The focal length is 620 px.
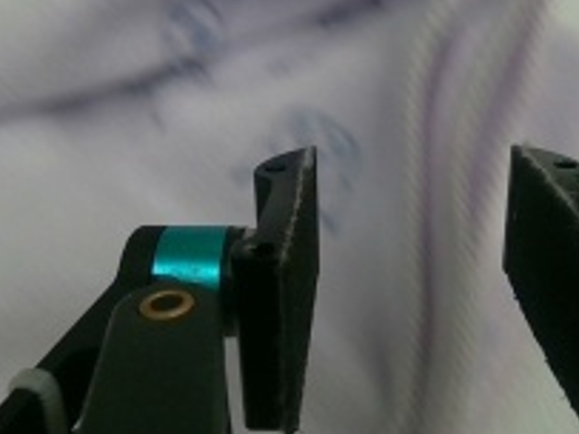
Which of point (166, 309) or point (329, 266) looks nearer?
point (166, 309)

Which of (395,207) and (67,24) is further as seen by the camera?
(67,24)

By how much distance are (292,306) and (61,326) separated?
11.0cm

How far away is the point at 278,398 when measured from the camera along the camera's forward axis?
7.9cm

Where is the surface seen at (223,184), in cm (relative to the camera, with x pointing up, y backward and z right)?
(1.0, -18.9, -1.9)

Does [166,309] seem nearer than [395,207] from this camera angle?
Yes

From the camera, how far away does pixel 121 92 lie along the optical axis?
20.9 cm

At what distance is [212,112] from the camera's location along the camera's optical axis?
203mm

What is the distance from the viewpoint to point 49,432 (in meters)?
0.067

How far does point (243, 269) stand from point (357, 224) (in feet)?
0.353

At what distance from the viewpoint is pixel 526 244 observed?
0.308ft

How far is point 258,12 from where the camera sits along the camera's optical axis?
0.739ft

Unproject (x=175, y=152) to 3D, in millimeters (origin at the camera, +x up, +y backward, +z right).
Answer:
(20, -195, -35)

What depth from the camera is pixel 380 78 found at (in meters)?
0.206

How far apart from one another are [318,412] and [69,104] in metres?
0.127

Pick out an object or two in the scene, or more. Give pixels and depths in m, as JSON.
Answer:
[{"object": "lilac cloth", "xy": [104, 78], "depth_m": 0.213}]

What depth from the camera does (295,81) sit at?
0.208m

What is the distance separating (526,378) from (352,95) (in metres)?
0.102
